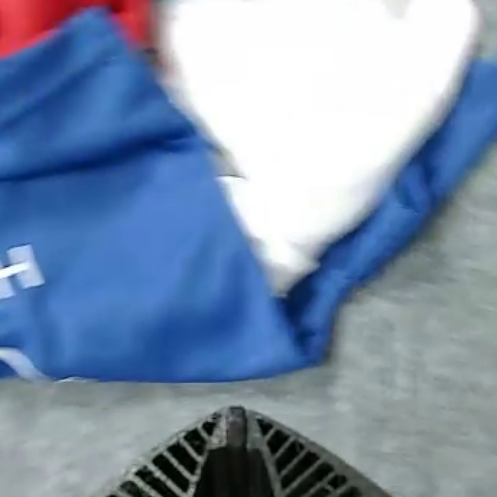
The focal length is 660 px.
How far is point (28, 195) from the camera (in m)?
0.27
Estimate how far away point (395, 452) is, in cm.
25.5
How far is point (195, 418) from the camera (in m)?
0.28
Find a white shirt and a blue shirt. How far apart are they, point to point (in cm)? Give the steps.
White shirt: pixel (318, 88), depth ~ 26.2 cm
Blue shirt: pixel (85, 224), depth ~ 26.8 cm
Gap across the image ~ 10.8 cm
Depth gap = 26.8 - 26.2 = 0.6 cm
Total distance = sqrt(gap across the image**2 + depth gap**2) = sqrt(10.8**2 + 0.6**2) = 10.8 cm
